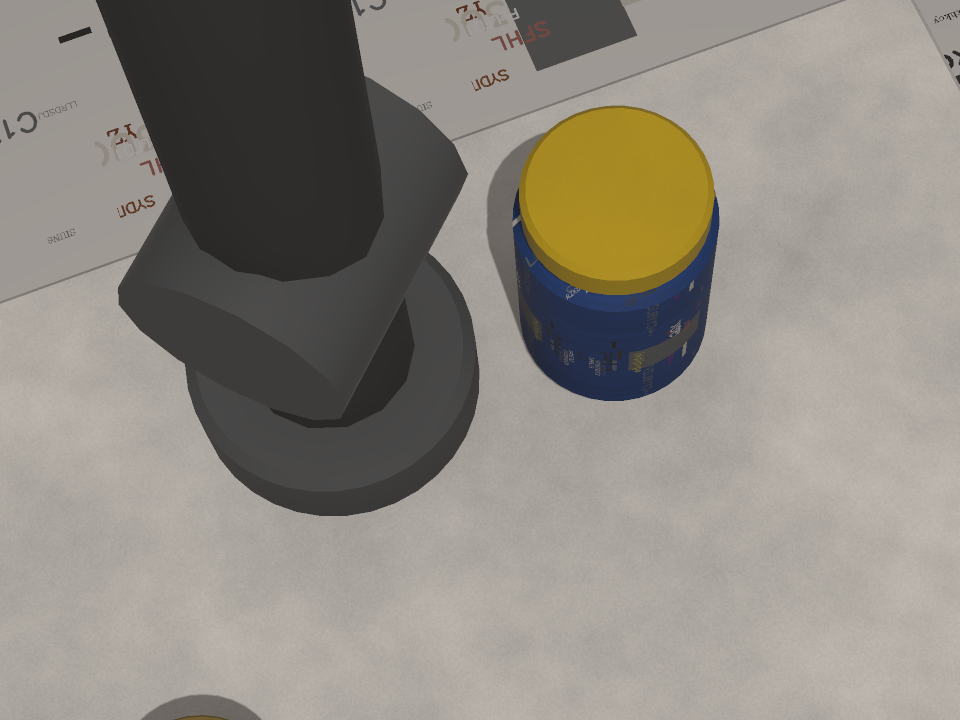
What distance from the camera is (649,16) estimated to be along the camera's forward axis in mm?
1579

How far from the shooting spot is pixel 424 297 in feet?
2.32

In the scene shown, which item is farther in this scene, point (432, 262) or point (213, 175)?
point (432, 262)

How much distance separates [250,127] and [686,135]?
0.634 ft

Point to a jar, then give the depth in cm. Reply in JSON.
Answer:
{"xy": [615, 251], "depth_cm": 63.2}

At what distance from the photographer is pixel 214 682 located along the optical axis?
27.38 inches

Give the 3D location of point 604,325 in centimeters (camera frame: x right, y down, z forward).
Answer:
(3.9, -1.1, 65.7)

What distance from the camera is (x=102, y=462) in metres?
0.73

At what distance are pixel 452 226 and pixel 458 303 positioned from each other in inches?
2.22

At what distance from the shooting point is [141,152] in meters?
1.56

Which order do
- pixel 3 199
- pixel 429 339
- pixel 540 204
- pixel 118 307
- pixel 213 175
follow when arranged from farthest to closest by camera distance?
1. pixel 3 199
2. pixel 118 307
3. pixel 429 339
4. pixel 540 204
5. pixel 213 175

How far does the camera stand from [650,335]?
26.34 inches

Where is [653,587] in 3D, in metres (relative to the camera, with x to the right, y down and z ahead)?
(0.058, 0.077, 0.700)

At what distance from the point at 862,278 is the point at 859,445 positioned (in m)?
0.06

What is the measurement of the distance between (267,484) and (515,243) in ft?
0.39

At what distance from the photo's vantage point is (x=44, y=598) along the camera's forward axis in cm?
70.9

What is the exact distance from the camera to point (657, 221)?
0.64 meters
